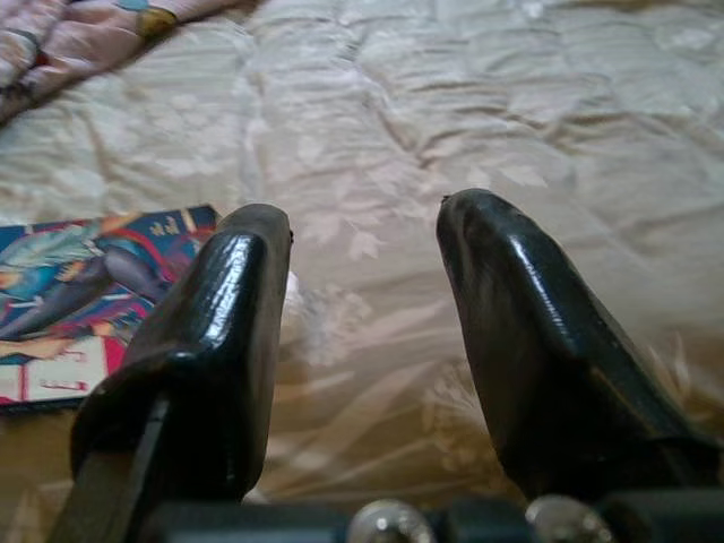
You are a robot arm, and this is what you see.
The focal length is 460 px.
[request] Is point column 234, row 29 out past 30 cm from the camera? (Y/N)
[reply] Y
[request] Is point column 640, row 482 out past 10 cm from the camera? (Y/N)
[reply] N
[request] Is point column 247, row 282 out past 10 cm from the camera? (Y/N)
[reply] N
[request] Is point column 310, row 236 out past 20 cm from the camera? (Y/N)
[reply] Y
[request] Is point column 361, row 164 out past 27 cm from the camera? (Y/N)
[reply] Y
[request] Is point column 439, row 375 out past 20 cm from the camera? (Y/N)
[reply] Y
